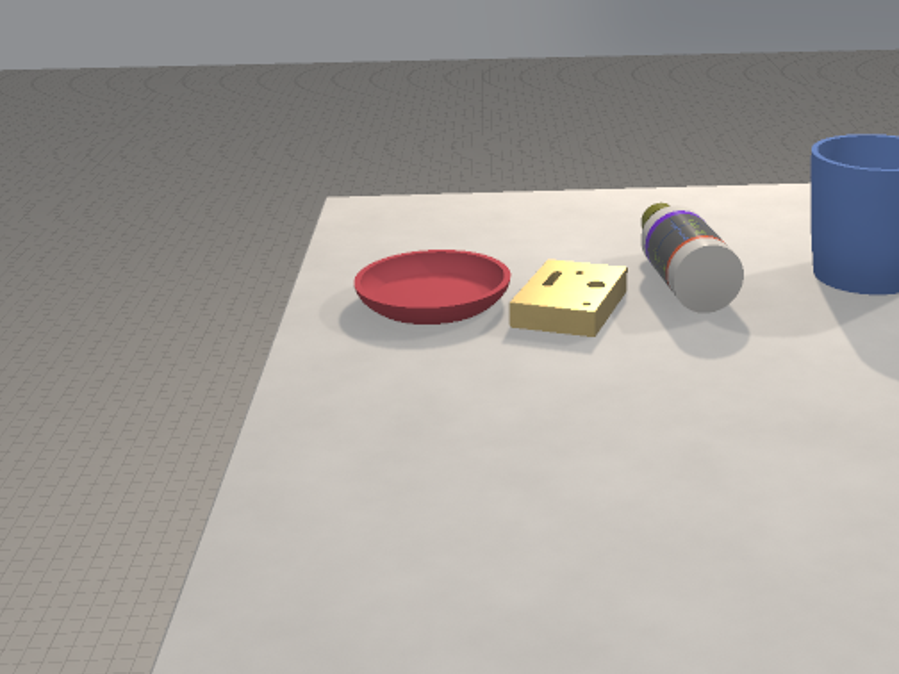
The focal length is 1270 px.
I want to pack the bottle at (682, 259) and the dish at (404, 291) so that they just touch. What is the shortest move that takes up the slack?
Roughly 10.4 centimeters.
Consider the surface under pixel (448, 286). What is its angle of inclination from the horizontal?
Roughly 0 deg.
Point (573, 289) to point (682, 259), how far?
Roughly 7.8 centimeters.
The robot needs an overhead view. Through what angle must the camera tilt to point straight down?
Roughly 66 deg.
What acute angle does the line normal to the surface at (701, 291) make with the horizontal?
Roughly 0 deg.
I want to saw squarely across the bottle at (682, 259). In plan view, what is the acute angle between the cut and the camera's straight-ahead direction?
Roughly 83 deg.
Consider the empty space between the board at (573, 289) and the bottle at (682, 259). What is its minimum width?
Roughly 2.0 centimeters.
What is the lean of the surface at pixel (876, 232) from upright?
Roughly 4 deg.
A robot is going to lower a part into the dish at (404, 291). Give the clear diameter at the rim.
Roughly 10.2 centimeters.
